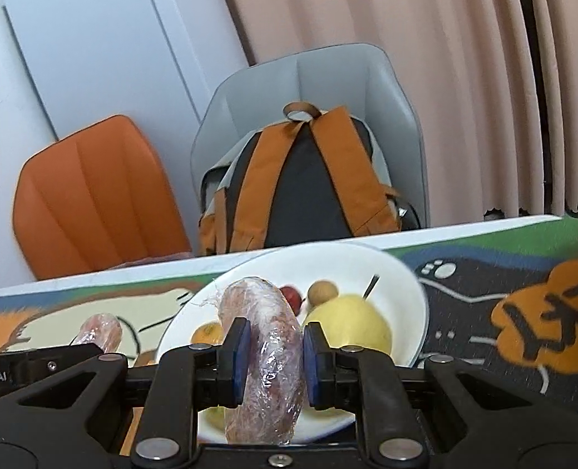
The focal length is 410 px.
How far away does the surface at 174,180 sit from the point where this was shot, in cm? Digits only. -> 109.5
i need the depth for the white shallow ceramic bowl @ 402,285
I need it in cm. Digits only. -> 29.9
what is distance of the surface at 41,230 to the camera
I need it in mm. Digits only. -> 995
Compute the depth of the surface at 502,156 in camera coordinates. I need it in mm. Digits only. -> 1365
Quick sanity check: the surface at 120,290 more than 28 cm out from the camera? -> Yes
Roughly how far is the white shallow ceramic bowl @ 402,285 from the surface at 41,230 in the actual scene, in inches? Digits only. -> 40.7
